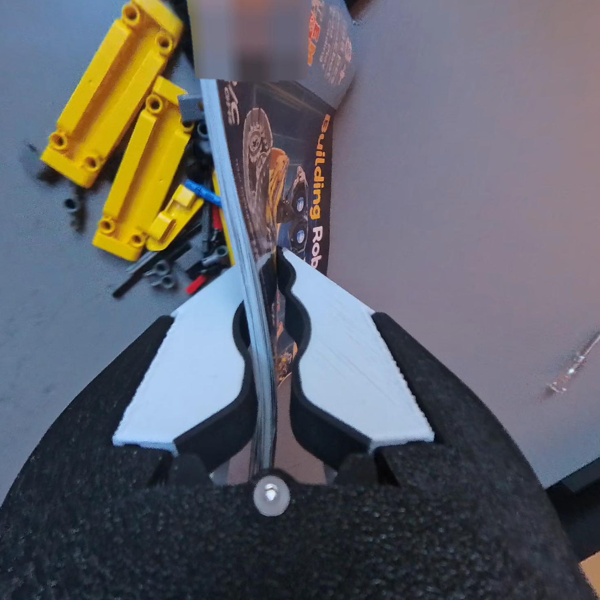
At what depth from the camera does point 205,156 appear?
0.523ft

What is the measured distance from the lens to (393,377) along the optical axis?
80mm

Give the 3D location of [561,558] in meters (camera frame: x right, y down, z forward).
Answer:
(0.038, 0.038, 0.054)

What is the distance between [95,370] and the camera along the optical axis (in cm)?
19.4

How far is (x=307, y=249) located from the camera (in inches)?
6.88

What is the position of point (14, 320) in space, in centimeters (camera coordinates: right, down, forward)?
(-16.1, 1.1, 17.2)

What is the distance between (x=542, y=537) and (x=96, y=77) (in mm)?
198

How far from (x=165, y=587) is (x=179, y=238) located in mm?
159

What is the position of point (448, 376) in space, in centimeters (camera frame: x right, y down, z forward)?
(3.4, 1.8, 8.2)

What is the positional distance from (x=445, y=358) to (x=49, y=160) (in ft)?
0.881

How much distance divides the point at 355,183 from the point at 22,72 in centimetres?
16.9

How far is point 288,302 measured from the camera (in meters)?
0.105

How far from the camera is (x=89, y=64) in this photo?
13.9 centimetres

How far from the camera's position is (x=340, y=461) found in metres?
0.072

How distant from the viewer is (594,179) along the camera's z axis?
0.222 m

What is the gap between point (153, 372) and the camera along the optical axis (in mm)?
76
